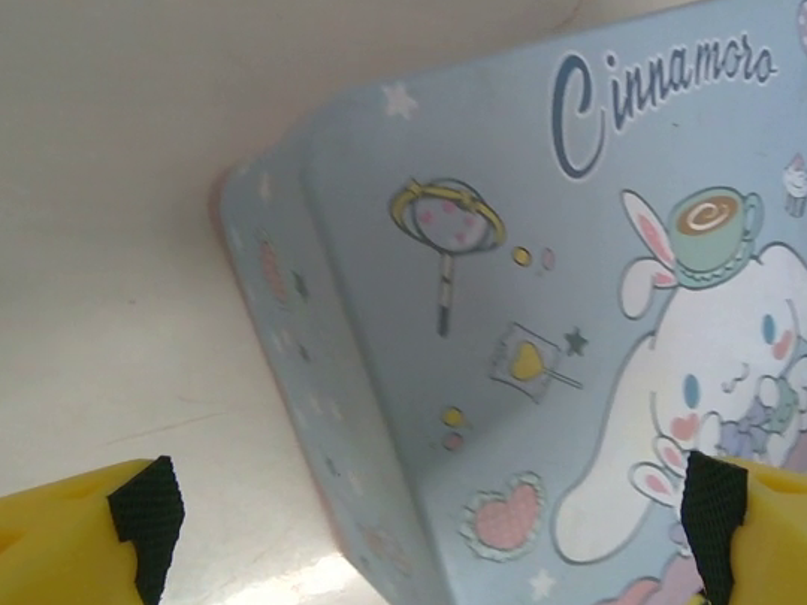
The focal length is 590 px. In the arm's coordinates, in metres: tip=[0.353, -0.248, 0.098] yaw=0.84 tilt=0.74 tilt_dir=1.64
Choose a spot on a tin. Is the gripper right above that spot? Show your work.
Tin: pixel (540, 286)
Where the gripper would land: (426, 482)
Offset right in the image ≈ 0.024 m
Offset up in the image ≈ 0.032 m
Image right, in the arm's axes = (cos(yaw), sin(yaw)) = (cos(0.84), sin(0.84)) = (0.667, 0.745)
Image up, in the arm's axes = (-sin(yaw), cos(yaw)) = (-0.745, 0.667)
Move = offset right × image right + offset up × image up = 0.024 × (0.667, 0.745) + 0.032 × (-0.745, 0.667) = (-0.008, 0.039) m
Goal = tip + move = (0.353, -0.248) + (-0.008, 0.039) = (0.345, -0.209) m
Length of the move = √((-0.008)² + 0.039²) = 0.040 m
Lined up (within 0.02 m)? 0.040 ≥ 0.02, so no
